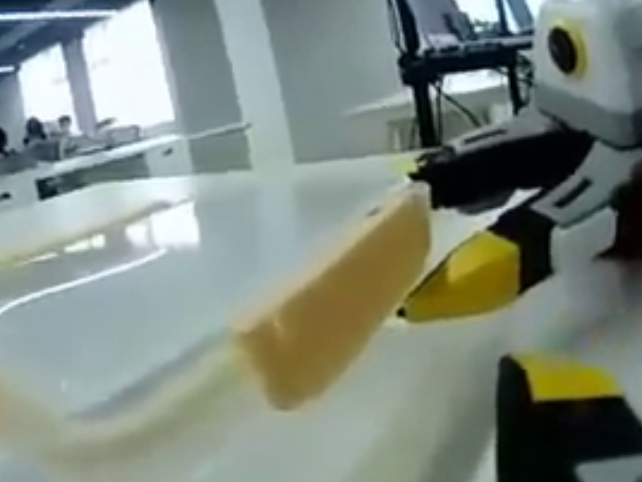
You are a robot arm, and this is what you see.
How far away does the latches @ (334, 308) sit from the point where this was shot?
0.132 meters

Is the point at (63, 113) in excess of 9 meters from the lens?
nope

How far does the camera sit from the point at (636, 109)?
0.183 meters

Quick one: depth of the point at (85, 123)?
5.461 meters

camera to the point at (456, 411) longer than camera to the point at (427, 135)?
nope

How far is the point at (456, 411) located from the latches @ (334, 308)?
0.090 meters

